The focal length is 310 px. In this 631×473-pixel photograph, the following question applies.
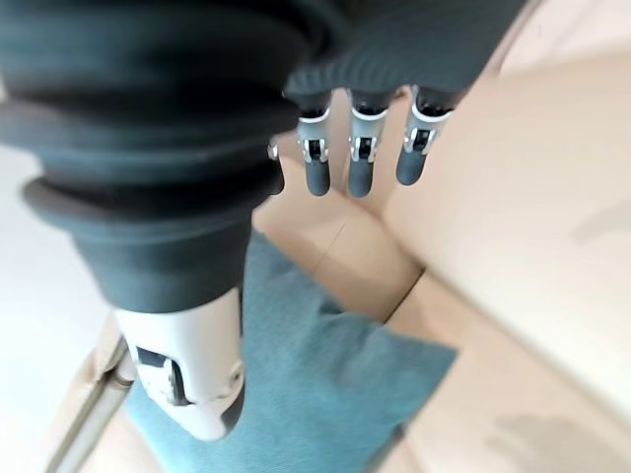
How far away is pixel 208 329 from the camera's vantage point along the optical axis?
0.07 m

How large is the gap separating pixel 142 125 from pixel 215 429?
0.326 ft

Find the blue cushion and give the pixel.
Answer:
(325,385)

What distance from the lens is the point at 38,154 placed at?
1.89 inches

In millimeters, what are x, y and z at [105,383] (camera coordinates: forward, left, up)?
(701, 440, -296)

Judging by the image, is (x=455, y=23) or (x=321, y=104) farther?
(x=321, y=104)

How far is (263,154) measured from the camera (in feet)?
0.21

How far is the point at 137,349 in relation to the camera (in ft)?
0.23

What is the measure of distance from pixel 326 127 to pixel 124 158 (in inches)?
5.39

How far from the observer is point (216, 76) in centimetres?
4.7

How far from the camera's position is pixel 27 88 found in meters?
0.04

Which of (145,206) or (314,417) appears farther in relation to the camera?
(314,417)

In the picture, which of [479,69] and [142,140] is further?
[479,69]

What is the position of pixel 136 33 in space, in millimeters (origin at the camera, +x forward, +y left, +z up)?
(36, 19, 26)

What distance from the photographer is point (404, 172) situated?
0.18 meters

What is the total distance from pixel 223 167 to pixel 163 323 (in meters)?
0.04

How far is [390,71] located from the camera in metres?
0.08
